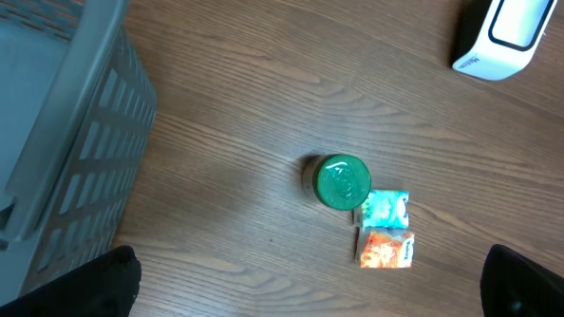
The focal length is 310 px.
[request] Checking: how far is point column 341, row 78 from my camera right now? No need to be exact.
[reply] 44 cm
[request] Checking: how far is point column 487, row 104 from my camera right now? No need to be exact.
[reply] 47 cm
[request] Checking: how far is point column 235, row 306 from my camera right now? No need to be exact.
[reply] 42 cm
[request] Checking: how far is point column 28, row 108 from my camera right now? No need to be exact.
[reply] 36 cm
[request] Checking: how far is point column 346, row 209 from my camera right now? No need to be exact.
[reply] 35 cm
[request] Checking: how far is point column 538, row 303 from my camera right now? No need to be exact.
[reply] 7 cm
